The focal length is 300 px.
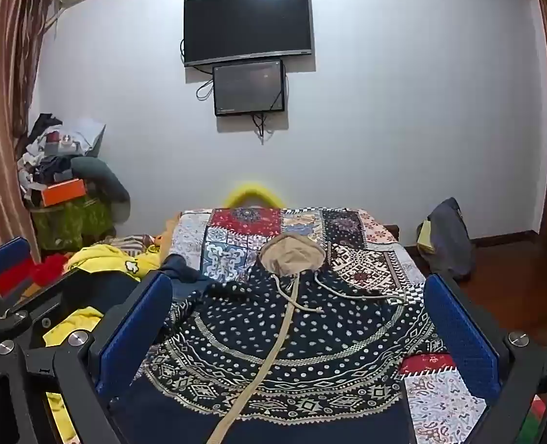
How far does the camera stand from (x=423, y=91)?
1.441 metres

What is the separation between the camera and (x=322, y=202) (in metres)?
1.733

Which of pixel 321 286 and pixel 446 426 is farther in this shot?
pixel 321 286

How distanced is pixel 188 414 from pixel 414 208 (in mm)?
1717

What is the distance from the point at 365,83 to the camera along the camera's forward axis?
1.463m

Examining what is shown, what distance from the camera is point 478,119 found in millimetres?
1457

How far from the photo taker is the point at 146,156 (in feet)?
5.629

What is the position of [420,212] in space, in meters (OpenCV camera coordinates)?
(0.911, -0.042, 1.705)

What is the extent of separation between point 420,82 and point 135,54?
1.730 m

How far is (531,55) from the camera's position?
1229 mm

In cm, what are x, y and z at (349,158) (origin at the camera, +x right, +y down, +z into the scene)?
(42.8, -35.4, 162.6)

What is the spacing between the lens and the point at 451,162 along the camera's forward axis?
157.3cm

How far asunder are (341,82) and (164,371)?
61.09 inches

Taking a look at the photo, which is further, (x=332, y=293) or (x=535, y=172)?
(x=535, y=172)

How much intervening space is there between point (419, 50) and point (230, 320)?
167.6 centimetres

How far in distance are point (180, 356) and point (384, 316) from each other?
1.264 ft

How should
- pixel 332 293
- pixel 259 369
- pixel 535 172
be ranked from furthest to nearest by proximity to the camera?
pixel 535 172
pixel 332 293
pixel 259 369

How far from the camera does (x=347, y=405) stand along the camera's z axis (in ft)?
1.104

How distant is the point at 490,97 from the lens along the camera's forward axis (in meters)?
1.392

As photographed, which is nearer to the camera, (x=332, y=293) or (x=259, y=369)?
(x=259, y=369)

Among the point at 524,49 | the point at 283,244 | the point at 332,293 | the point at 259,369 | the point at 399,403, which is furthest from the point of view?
the point at 524,49

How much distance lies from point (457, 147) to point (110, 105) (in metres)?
2.213

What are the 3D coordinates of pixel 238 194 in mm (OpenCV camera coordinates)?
(-205, -156, 1727)
